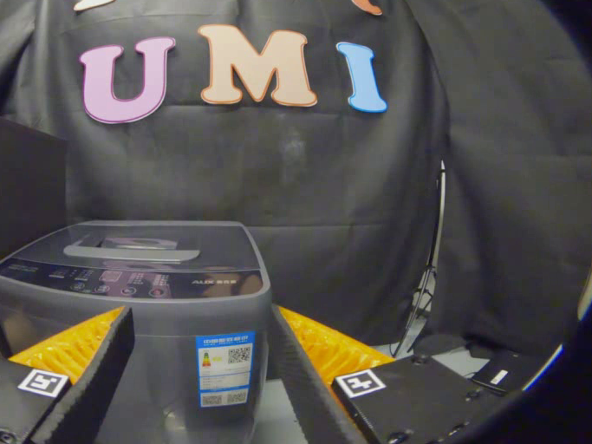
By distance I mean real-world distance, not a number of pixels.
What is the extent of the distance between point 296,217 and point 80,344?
71.9cm

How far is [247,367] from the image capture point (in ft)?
0.956

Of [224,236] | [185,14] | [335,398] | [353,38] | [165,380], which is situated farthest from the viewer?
[353,38]

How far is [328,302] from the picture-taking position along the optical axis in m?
0.890

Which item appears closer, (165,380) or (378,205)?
(165,380)

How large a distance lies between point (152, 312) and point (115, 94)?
0.700 metres

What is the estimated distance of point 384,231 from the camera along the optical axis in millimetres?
904

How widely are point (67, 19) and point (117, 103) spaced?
48.2cm

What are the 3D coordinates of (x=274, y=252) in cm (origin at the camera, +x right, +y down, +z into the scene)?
(-5.8, 9.8, 78.8)

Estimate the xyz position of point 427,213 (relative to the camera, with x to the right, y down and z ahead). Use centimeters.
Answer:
(49.7, -2.3, 97.8)

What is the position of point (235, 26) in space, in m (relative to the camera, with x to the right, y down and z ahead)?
(-0.126, -0.649, 0.630)

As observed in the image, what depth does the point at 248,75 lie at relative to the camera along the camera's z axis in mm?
665

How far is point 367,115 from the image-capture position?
32.23 inches

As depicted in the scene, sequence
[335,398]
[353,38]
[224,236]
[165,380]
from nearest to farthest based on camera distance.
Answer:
[335,398]
[165,380]
[224,236]
[353,38]

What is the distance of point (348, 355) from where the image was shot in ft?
0.345

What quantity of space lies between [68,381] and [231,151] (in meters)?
0.714

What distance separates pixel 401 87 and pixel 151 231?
93.9cm

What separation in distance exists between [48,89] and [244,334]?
918 millimetres

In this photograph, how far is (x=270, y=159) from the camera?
0.742 metres

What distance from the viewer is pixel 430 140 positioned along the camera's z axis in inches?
36.65

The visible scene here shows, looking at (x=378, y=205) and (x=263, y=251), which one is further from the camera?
(x=378, y=205)

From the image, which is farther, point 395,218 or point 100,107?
point 395,218

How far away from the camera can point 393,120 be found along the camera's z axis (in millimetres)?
851
